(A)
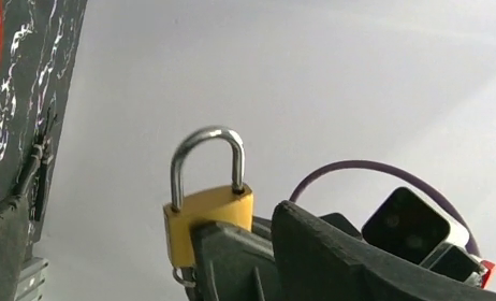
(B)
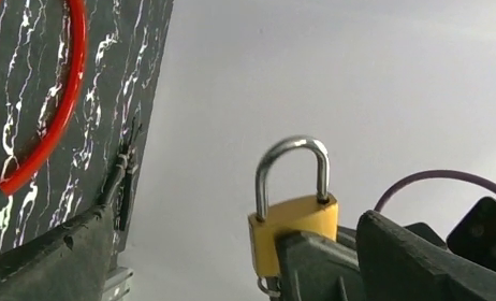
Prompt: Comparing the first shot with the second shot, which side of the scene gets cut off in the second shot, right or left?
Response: Right.

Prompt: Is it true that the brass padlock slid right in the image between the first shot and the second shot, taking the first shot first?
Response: Yes.

